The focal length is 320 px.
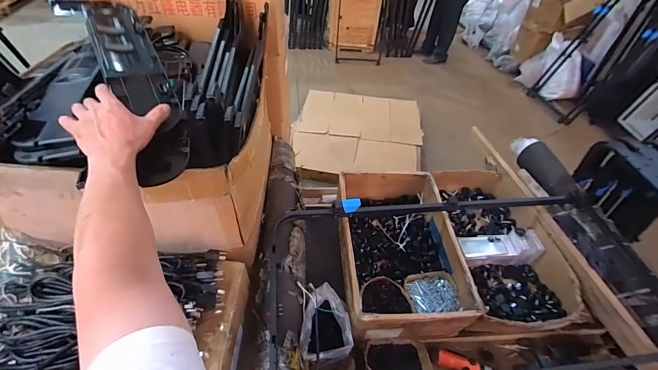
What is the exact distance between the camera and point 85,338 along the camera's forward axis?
11.97 inches

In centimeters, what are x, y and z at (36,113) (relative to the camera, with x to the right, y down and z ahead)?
(-60.4, -14.8, 65.0)

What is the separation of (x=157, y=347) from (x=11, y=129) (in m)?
0.602

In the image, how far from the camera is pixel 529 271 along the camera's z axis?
106.6 centimetres

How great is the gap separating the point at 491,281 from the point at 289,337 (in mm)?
691

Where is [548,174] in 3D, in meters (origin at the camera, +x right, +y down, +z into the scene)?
(0.837, -0.040, 1.203)

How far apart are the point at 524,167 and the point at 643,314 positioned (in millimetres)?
652

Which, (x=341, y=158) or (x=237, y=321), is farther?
(x=341, y=158)

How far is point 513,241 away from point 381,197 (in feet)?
1.549

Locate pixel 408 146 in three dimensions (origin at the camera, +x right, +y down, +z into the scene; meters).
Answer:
(0.615, -0.294, 2.431)

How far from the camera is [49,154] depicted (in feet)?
1.911

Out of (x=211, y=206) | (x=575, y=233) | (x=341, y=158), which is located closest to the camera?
(x=211, y=206)

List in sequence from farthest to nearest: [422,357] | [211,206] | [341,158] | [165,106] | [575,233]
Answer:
[341,158] > [575,233] > [422,357] > [211,206] > [165,106]

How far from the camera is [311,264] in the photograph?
1095 mm

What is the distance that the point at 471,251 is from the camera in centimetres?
106.9

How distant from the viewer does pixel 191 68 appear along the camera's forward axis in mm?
789

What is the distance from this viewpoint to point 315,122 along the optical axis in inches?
100.27

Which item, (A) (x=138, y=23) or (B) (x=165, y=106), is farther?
(A) (x=138, y=23)

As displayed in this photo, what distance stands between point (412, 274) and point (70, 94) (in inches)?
39.16

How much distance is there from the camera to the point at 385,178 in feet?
3.852

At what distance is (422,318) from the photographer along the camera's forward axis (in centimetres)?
78.7

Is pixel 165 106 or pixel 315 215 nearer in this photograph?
pixel 165 106

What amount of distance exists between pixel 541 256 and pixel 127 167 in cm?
118.6
